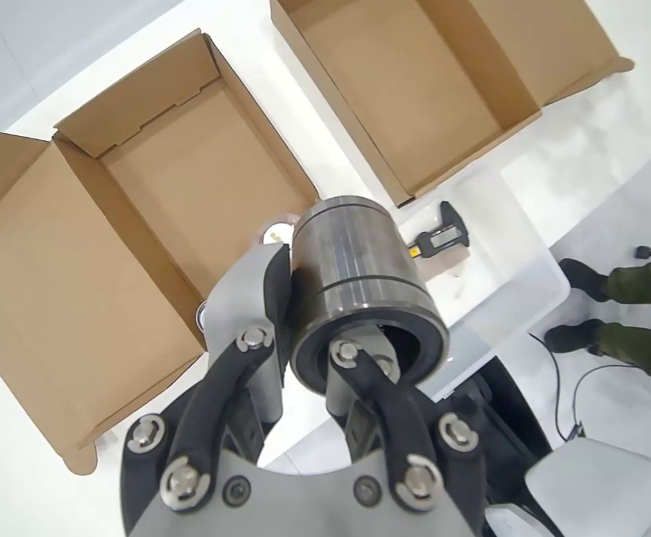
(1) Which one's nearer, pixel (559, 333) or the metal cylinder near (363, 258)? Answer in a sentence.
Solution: That's the metal cylinder near (363, 258).
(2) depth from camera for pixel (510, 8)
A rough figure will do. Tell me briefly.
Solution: Somewhere near 41 centimetres.
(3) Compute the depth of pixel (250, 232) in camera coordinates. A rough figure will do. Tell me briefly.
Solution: Depth: 42 centimetres.
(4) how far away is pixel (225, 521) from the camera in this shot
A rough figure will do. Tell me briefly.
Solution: 5 centimetres or so.
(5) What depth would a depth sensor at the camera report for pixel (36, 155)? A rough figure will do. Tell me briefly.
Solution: Approximately 33 centimetres.
